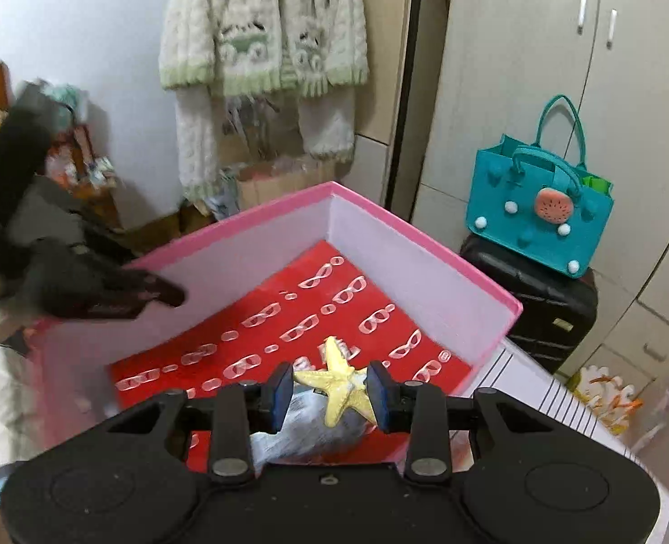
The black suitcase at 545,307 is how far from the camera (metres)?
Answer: Roughly 0.617 metres from the viewpoint.
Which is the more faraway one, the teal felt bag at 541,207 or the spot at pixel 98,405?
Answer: The teal felt bag at 541,207 is farther.
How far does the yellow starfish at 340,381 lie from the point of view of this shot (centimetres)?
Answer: It's roughly 15.0 centimetres from the lens.
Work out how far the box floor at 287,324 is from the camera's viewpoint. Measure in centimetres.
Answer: 30.1 centimetres from the camera.
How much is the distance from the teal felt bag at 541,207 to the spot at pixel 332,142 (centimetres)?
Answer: About 72.9 centimetres.
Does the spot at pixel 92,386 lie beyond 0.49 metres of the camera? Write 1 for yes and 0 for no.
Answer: 0
